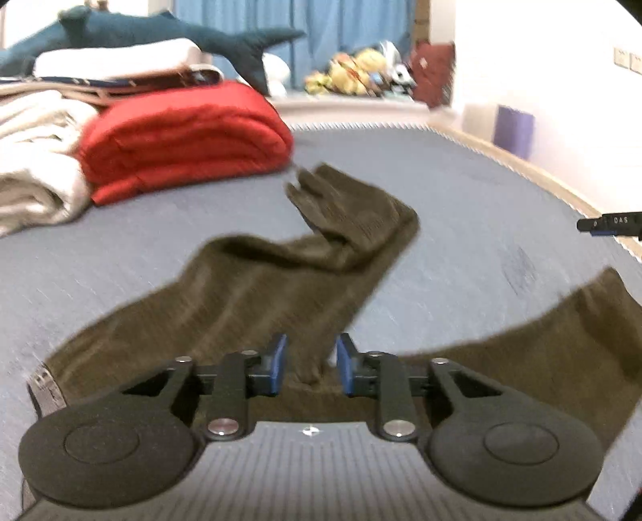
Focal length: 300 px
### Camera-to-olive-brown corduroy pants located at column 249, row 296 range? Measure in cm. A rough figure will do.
approx. 39 centimetres

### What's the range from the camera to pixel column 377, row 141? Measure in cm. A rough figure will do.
approx. 111 centimetres

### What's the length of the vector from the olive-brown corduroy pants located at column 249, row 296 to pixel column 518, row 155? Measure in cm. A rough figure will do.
approx. 141 centimetres

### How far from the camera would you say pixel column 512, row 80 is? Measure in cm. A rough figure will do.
approx. 107 centimetres

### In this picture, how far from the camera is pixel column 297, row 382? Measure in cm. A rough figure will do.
approx. 28 centimetres

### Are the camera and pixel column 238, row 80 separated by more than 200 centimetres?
nope

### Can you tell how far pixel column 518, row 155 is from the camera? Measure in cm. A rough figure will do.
approx. 111 centimetres

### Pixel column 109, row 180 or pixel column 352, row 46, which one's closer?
pixel column 109, row 180

